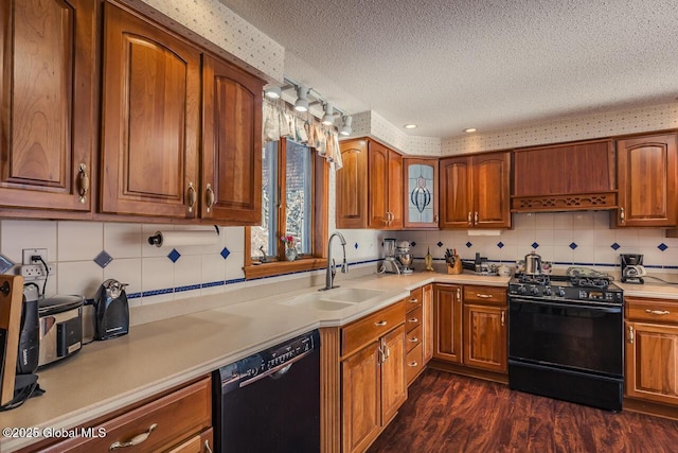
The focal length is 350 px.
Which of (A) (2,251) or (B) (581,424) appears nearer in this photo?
(A) (2,251)

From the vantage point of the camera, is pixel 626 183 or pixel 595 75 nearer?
pixel 595 75

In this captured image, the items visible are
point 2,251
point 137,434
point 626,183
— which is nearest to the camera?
point 137,434

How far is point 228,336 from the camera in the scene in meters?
1.40

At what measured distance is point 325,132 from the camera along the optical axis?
8.79ft

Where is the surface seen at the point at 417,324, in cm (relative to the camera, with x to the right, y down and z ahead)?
(66, 81, 290)

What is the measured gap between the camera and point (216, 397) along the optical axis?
1171mm

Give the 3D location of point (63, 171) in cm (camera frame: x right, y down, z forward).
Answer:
(-83, -17, 105)

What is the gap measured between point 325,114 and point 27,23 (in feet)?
5.48

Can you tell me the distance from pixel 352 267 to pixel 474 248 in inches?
56.1

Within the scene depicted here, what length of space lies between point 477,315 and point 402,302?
1.02 m

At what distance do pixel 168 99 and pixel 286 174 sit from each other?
1334 millimetres

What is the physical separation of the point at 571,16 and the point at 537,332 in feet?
7.39

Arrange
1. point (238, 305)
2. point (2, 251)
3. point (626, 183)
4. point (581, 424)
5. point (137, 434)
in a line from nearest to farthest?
1. point (137, 434)
2. point (2, 251)
3. point (238, 305)
4. point (581, 424)
5. point (626, 183)

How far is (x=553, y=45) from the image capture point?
6.11ft

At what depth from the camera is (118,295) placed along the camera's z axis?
1.41 m

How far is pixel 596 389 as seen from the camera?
8.59 feet

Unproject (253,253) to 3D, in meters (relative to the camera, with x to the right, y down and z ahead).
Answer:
(-0.58, 0.18, 2.36)

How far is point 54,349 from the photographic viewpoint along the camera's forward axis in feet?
3.56

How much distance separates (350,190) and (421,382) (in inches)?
70.4

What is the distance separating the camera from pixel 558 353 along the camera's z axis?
275cm

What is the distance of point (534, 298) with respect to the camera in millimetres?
2834

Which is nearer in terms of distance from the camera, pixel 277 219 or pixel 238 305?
pixel 238 305
